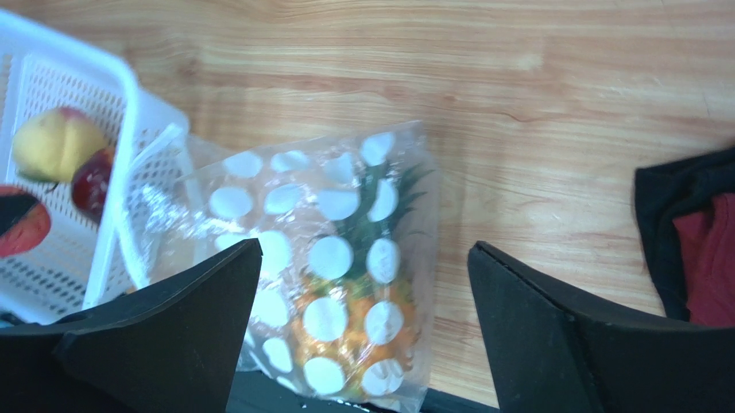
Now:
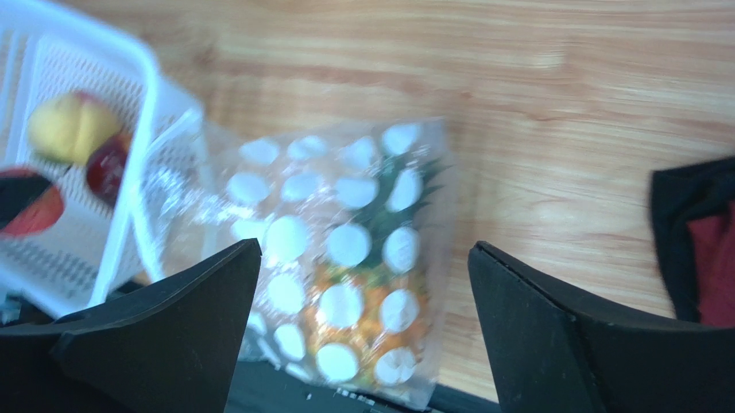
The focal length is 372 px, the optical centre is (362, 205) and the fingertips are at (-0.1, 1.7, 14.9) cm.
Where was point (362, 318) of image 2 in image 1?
[348, 330]
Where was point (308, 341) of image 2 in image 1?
[296, 354]
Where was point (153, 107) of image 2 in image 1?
[134, 122]
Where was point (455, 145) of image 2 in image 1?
[439, 150]
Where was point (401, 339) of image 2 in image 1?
[387, 349]
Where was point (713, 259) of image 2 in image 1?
[699, 256]
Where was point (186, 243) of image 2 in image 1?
[174, 256]
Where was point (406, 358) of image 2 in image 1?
[393, 369]
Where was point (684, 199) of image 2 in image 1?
[668, 196]
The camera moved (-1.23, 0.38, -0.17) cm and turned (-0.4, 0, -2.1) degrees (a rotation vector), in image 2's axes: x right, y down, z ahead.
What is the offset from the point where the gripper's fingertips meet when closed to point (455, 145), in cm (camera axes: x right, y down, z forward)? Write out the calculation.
In image 1: (439, 150)
Lens distortion: small
Without the rotation = (439, 150) rotated by (0.4, 0, 2.1) degrees = (441, 150)
Disparity in x = 441 - 455 = -14 px
Pixels from centre = 441 - 362 = 79 px
Depth = (focal length * move right - pixels from centre * move ahead) / disparity = (372 * (-1.23) - 79 * (-0.17)) / (-14) = (-457.56 - (-13.43)) / (-14) = -444.13 / (-14) = 31.7 cm
Right of the camera = (x - centre x) * depth / focal length = (455 - 362) * 31.7 / 372 = 7.9 cm
Down from the camera = (y - centre y) * depth / focal length = (145 - 205) * 31.7 / 372 = -5.1 cm
Offset = (right, down, depth) - fingertips = (7.9, -5.1, 31.7) - (-0.1, 1.7, 14.9) = (8.0, -6.8, 16.8) cm
Would the fingertips close on that exact spot? no
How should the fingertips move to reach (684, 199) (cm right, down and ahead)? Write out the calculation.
In image 1: (668, 196)
Lens distortion: small
Without the rotation = (668, 196) rotated by (0.4, 0, 2.1) degrees = (668, 205)
Disparity in x = 668 - 684 = -16 px
Pixels from centre = 668 - 362 = 306 px
Depth = (focal length * move right - pixels from centre * move ahead) / disparity = (372 * (-1.23) - 306 * (-0.17)) / (-16) = (-457.56 - (-52.02)) / (-16) = -405.54 / (-16) = 25.3 cm
Right of the camera ≈ 22.2 cm
Down from the camera ≈ -0.4 cm
Offset = (right, down, depth) - fingertips = (22.2, -0.4, 25.3) - (-0.1, 1.7, 14.9) = (22.3, -2.1, 10.4) cm
Would the fingertips close on that exact spot? no
